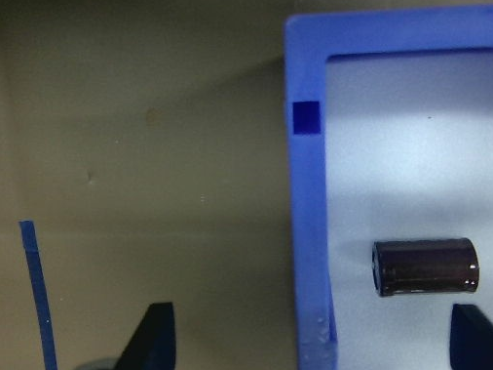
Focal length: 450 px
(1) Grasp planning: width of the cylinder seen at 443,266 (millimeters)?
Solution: 28mm
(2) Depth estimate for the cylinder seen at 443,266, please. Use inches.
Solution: 9.3in
